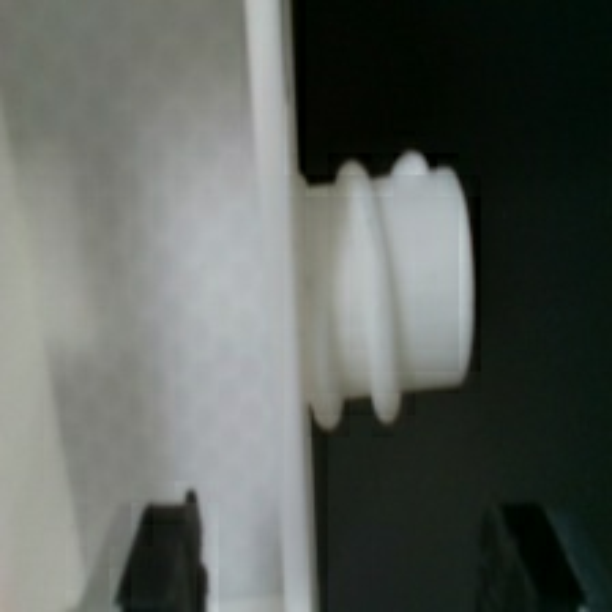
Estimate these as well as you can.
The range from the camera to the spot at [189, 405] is 4.2in.
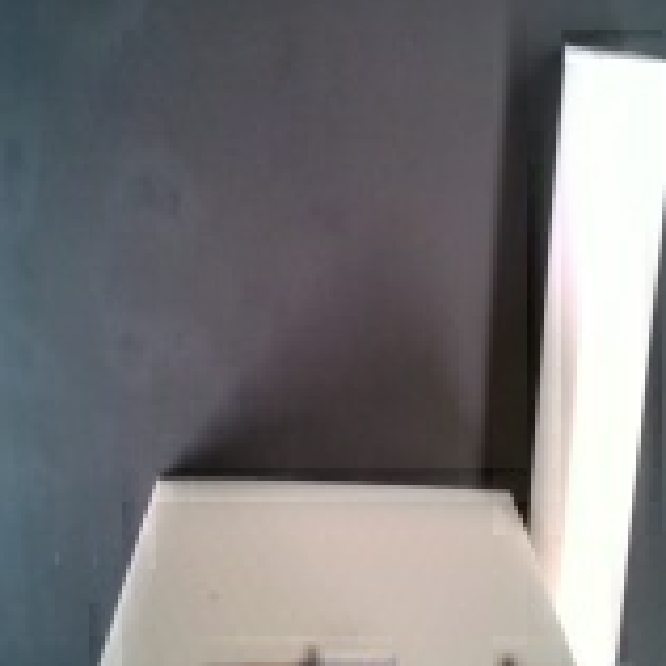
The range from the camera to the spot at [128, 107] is 8.0in.
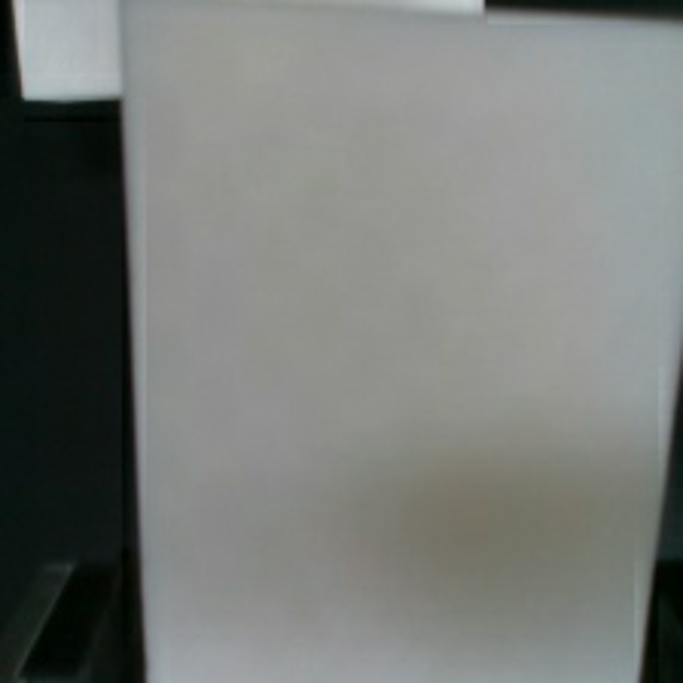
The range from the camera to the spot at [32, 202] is 8.2in.
